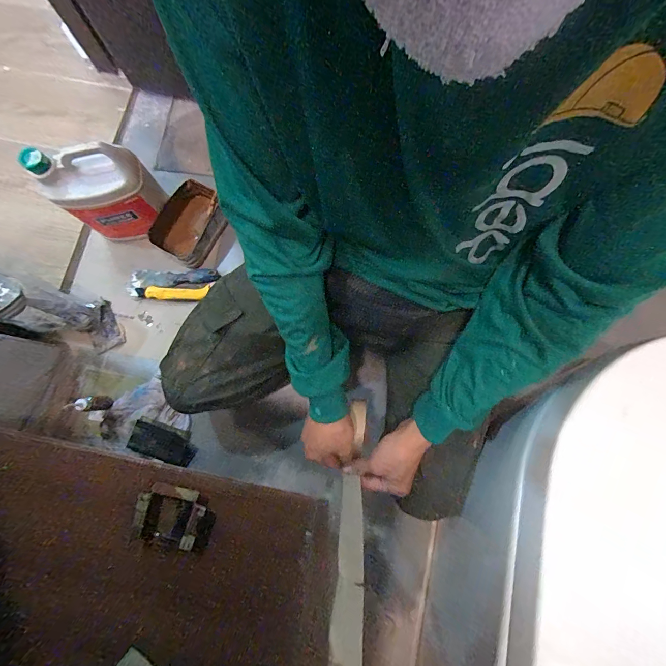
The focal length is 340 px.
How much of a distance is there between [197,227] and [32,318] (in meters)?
0.400

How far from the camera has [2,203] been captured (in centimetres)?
93.1

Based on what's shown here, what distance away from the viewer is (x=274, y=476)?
0.737m

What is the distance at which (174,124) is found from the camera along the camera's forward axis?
90.5 centimetres

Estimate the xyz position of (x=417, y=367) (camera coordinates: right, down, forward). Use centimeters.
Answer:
(13.1, 5.4, 53.4)

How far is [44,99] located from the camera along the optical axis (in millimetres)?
1168

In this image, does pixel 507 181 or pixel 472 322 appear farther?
pixel 472 322

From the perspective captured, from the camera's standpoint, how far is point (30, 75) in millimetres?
1129

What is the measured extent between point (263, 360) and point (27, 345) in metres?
0.562

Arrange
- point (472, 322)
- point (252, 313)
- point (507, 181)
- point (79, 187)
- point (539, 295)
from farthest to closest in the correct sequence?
point (79, 187) → point (252, 313) → point (472, 322) → point (539, 295) → point (507, 181)

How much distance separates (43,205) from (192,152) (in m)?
0.383

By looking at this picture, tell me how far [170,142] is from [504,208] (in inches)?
35.56

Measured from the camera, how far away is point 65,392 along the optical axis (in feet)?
2.514

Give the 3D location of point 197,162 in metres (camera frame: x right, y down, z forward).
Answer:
(-0.356, -0.445, 0.896)

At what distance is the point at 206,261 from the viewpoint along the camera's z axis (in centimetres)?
83.5

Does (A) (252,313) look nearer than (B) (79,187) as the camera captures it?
Yes

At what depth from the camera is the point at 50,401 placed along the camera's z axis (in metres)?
0.745

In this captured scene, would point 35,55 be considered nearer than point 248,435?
No

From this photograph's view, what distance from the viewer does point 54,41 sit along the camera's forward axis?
0.986m

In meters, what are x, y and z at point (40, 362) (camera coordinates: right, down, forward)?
(-0.642, 0.065, 0.750)

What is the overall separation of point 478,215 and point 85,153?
0.714 meters

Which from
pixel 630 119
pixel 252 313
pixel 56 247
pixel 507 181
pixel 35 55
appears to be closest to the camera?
pixel 630 119

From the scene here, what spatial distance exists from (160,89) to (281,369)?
87.7cm
